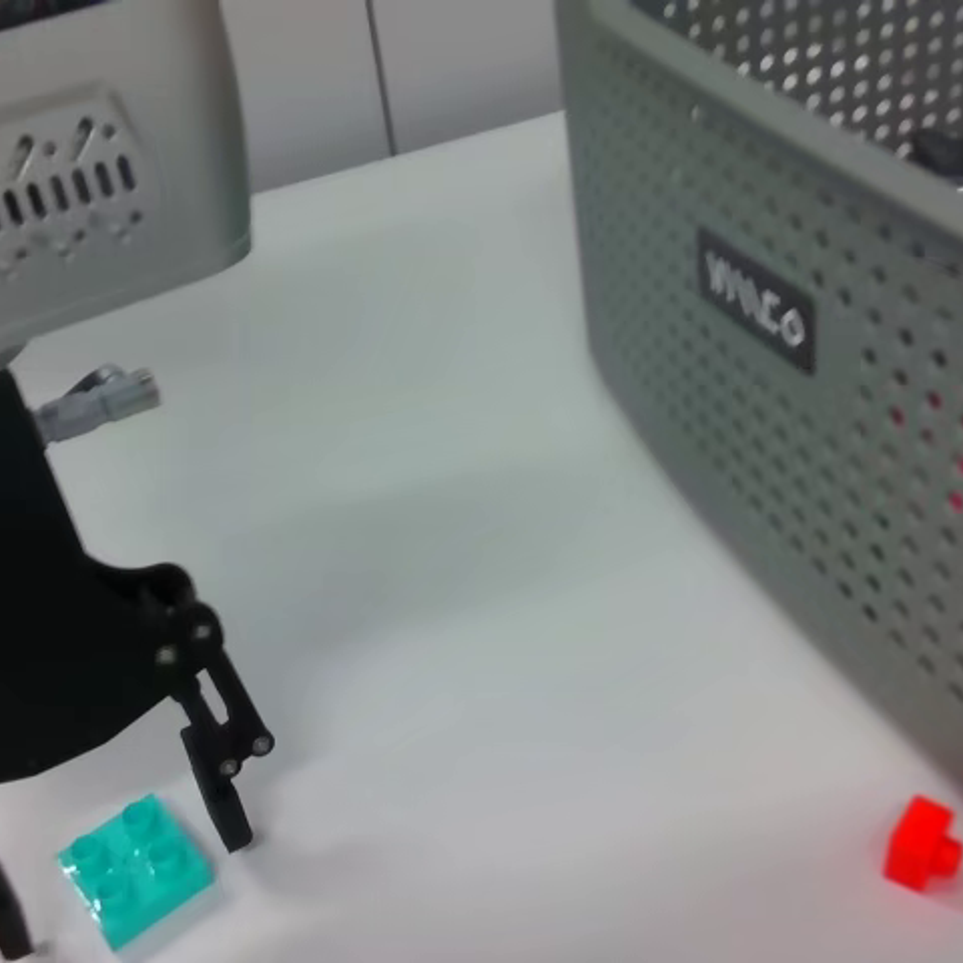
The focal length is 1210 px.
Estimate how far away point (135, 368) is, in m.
0.540
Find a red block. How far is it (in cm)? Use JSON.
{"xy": [919, 845], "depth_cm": 28.2}
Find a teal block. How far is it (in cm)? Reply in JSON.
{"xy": [137, 873], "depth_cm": 31.9}
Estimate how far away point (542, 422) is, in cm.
45.5
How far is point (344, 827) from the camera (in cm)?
32.9
